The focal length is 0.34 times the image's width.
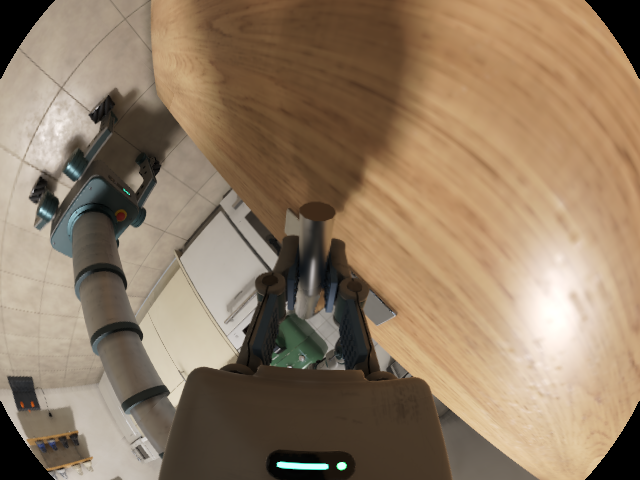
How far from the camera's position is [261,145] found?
7.92 inches

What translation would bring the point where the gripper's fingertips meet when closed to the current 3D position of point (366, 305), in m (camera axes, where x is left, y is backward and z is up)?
(-0.050, -0.065, -0.048)

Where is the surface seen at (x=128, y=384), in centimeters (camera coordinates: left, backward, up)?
(35.1, -21.7, -26.5)

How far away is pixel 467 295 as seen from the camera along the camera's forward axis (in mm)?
114

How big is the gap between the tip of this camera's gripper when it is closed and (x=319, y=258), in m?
0.03

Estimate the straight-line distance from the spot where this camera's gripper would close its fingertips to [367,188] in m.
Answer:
0.06

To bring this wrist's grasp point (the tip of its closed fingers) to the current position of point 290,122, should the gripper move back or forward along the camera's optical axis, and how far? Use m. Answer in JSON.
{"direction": "forward", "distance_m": 0.018}

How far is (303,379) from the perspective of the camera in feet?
0.17

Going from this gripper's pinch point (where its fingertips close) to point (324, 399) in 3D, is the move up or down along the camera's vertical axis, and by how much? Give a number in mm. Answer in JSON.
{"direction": "down", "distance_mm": 24}

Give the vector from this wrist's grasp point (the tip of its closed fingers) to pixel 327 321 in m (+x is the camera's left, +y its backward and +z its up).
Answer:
(-0.061, -1.403, -0.595)

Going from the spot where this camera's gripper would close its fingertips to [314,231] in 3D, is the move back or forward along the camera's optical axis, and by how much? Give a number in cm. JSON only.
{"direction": "back", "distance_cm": 4.0}

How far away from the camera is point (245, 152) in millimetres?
234

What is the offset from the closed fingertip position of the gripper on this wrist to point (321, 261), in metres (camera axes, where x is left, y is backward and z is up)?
(-0.006, 0.026, 0.005)

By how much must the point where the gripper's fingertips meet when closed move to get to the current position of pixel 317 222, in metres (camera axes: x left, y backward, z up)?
(-0.004, 0.043, 0.023)

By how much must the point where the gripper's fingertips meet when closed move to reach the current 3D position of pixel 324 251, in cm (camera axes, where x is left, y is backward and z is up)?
(-0.7, 2.9, 1.0)

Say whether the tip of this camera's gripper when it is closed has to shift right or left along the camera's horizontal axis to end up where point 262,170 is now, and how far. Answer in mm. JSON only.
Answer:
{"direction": "left", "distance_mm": 59}

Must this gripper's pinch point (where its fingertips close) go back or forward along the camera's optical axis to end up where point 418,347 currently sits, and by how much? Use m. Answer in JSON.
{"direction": "forward", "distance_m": 0.044}

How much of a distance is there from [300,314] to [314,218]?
0.10 metres
